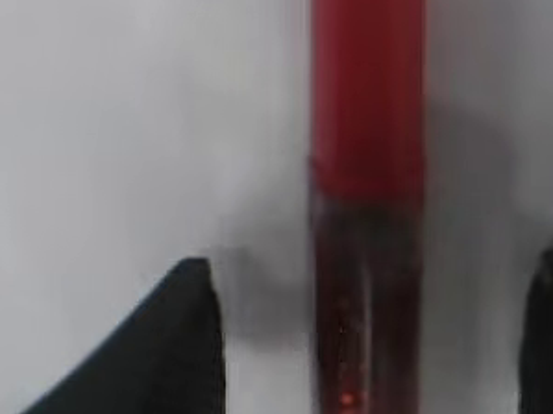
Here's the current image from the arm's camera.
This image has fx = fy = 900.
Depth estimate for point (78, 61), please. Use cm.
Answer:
11.9 cm
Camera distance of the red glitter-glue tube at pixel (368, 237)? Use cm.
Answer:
10.5 cm
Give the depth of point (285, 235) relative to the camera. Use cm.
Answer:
12.4 cm
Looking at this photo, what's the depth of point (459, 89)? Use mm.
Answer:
109 mm
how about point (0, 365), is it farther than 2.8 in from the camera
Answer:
yes
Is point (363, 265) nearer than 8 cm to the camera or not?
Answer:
no
